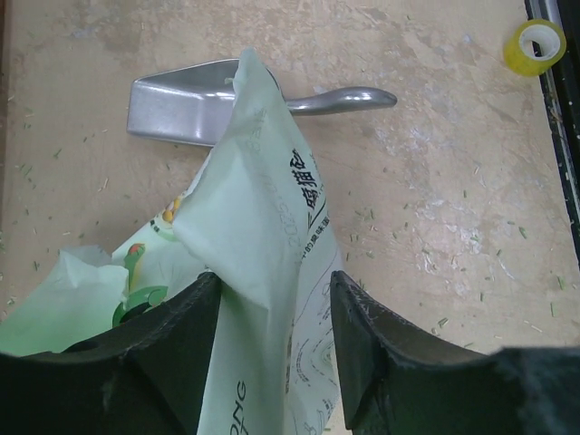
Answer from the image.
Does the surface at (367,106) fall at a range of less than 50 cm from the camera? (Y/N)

Y

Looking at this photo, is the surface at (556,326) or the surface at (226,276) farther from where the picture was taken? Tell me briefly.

Probably the surface at (556,326).

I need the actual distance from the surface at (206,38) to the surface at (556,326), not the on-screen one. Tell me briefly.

I'd say 41.8 cm.

